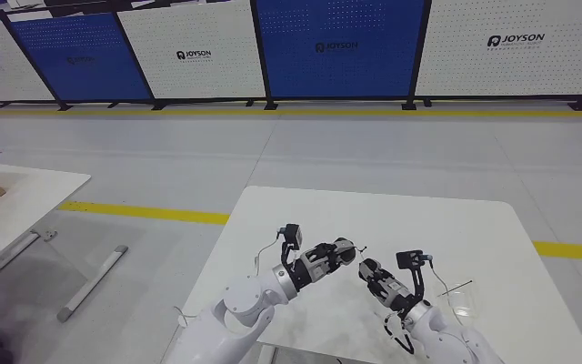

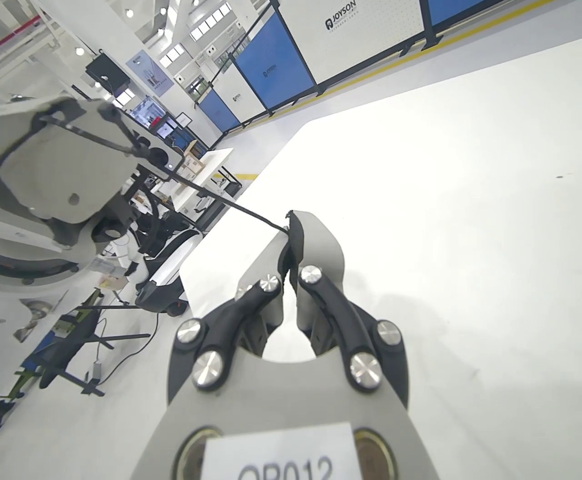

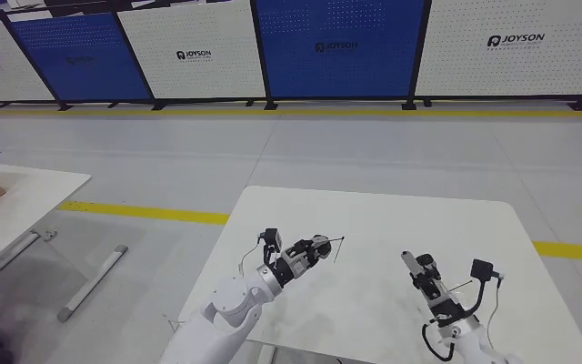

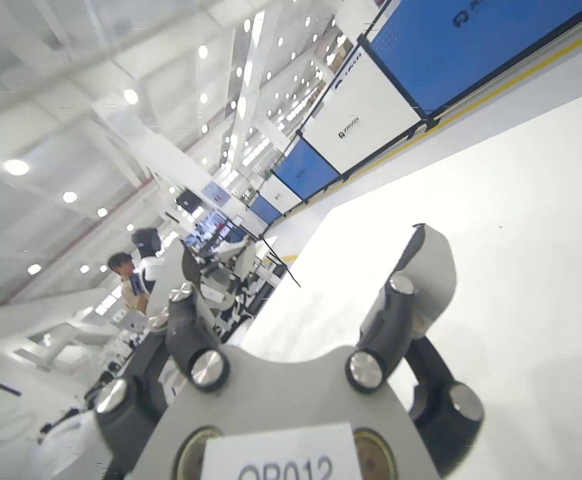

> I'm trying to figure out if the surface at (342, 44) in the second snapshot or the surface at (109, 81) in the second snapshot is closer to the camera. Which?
the surface at (342, 44) in the second snapshot
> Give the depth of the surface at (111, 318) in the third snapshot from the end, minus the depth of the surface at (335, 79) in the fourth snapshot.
1.2 feet
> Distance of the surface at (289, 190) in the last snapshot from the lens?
approximately 14.1 feet
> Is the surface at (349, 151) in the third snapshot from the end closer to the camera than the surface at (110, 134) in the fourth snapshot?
yep
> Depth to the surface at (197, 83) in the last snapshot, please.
approximately 14.9 feet
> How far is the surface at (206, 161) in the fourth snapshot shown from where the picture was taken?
approximately 19.2 feet
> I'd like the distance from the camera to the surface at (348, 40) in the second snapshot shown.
approximately 6.8 feet
